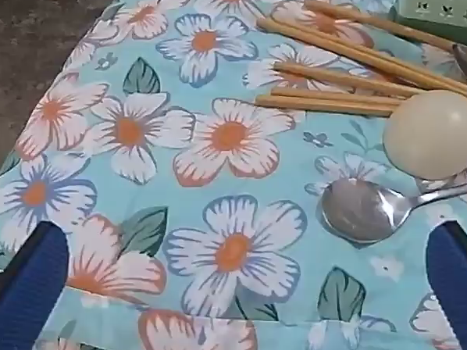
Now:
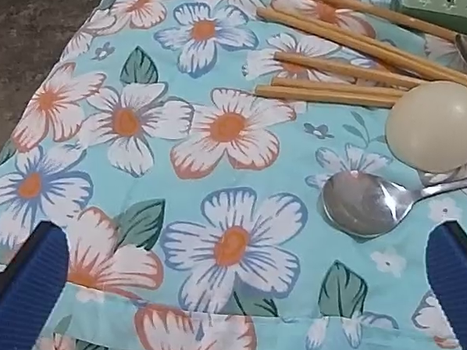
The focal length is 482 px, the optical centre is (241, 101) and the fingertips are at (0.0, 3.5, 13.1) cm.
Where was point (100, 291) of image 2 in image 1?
[104, 296]
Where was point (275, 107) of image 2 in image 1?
[275, 116]
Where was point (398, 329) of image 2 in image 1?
[397, 332]
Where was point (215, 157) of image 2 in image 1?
[217, 165]
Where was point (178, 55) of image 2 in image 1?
[180, 65]
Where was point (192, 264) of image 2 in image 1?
[194, 270]
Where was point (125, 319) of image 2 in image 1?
[129, 324]
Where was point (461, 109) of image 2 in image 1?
[458, 117]
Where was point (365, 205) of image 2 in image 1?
[364, 212]
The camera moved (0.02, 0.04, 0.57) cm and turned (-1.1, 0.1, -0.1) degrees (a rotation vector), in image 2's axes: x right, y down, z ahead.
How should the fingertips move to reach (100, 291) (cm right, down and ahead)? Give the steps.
In image 1: (104, 296)
Lens distortion: too large to triangulate
Depth by eye ≈ 19.6 cm
Right of the camera ≈ -6.3 cm
Down from the camera ≈ 8.4 cm
From the fingertips = (right, down, depth) − fingertips = (-6.3, 8.4, 19.6) − (0.0, 3.5, 13.1) = (-6.3, 4.9, 6.5) cm
Between the fingers? no
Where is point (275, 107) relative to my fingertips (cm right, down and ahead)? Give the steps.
In image 1: (275, 116)
Lens distortion: small
With the camera's turn undone = (275, 116) rotated by (1.1, -0.1, 0.1) degrees = (274, 107)
Shift in x = 274 − 275 = -1 px, too small to triangulate
Depth by eye ≈ 26.8 cm
Right of the camera = (x − centre x) × depth / focal length = (275 − 241) × 26.8 / 482 = 1.9 cm
Down from the camera = (y − centre y) × depth / focal length = (107 − 101) × 26.8 / 482 = 0.3 cm
From the fingertips = (right, down, depth) − fingertips = (1.9, 0.3, 26.8) − (0.0, 3.5, 13.1) = (1.9, -3.2, 13.7) cm
Between the fingers? no
